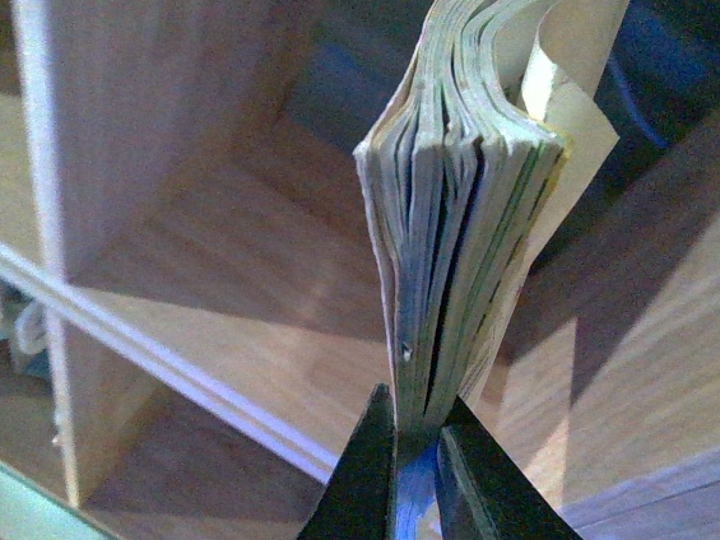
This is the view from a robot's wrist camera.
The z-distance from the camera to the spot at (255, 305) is 15.2 inches.
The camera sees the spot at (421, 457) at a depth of 3.6 inches.
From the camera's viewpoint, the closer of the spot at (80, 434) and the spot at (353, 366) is the spot at (353, 366).
